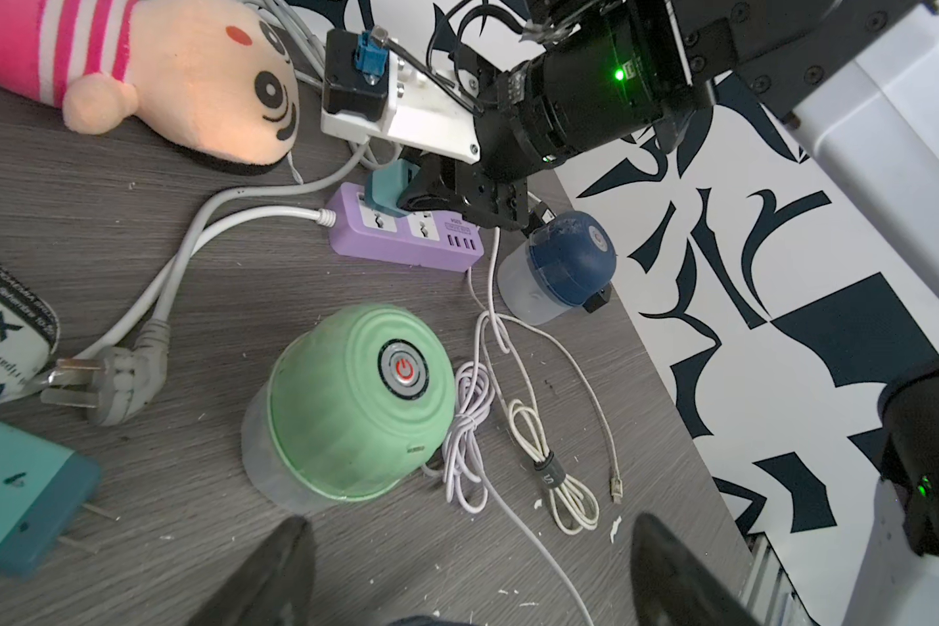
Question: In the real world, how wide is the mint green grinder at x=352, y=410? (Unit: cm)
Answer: 8.0 centimeters

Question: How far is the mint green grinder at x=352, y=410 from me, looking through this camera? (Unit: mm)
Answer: 186 millimeters

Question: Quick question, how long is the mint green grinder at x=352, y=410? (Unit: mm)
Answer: 124 millimeters

